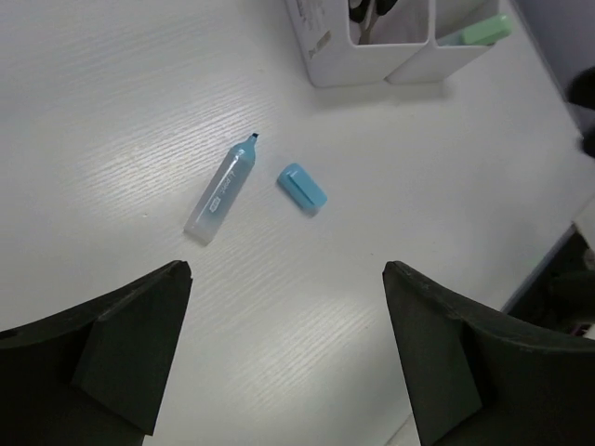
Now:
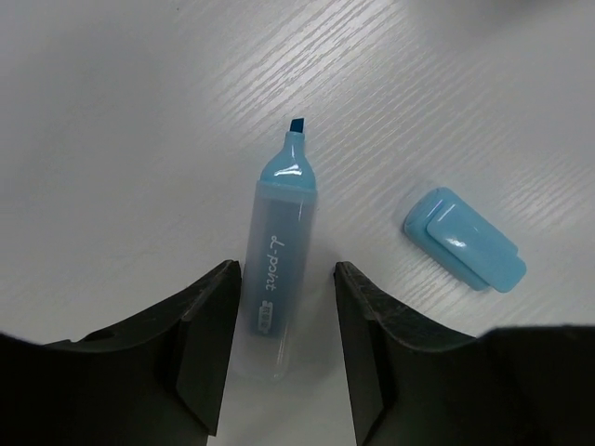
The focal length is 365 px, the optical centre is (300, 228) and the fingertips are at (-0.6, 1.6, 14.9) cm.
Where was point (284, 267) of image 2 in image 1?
[232, 185]
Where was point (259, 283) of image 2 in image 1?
[216, 189]
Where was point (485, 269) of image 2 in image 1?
[312, 197]
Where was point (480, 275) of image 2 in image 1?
[309, 199]
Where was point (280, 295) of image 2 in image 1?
[225, 196]
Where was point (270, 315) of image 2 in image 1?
[217, 204]
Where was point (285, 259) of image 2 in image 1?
[234, 182]
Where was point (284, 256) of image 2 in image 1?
[233, 181]
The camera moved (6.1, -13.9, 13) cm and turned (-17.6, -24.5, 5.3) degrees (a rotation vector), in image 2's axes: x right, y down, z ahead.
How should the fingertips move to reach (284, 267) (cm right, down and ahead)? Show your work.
Match in image 1: (232, 185)
Lens distortion: small
Without the rotation = (232, 185) rotated by (17.6, 24.5, -5.3) degrees = (383, 60)
Parallax in y = 60 - 267 = -207 px
Pixels from centre = 60 - 228 = -168 px
Depth = (focal length * move down - pixels from centre * move ahead) / parallax = (365 * (-13.9) - (-168) * 13) / (-207) = (-5073.5 - (-2184)) / (-207) = -2889.5 / (-207) = 14.0 cm
Right of the camera = (x - centre x) * depth / focal length = (284 - 300) * 14.0 / 365 = -0.6 cm
Down from the camera = (y - centre y) * depth / focal length = (267 - 228) * 14.0 / 365 = 1.5 cm
From the fingertips = (right, down, depth) - fingertips = (-0.6, 1.5, 14.0) - (-0.6, 1.6, 14.9) = (0.0, -0.1, -0.9) cm
Between the fingers? yes
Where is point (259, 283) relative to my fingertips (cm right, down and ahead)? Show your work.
Match in image 1: (216, 189)
Lens distortion: small
Without the rotation = (216, 189) rotated by (17.6, 24.5, -5.3) degrees = (366, 68)
Parallax in y = 68 - 283 = -215 px
Pixels from centre = 68 - 228 = -160 px
Depth = (focal length * move down - pixels from centre * move ahead) / parallax = (365 * (-13.9) - (-160) * 13) / (-215) = (-5073.5 - (-2080)) / (-215) = -2993.5 / (-215) = 13.9 cm
Right of the camera = (x - centre x) * depth / focal length = (259 - 300) * 13.9 / 365 = -1.6 cm
Down from the camera = (y - centre y) * depth / focal length = (283 - 228) * 13.9 / 365 = 2.1 cm
From the fingertips = (right, down, depth) - fingertips = (-1.6, 2.1, 13.9) - (-0.6, 1.6, 14.9) = (-1.0, 0.5, -1.0) cm
Between the fingers? yes
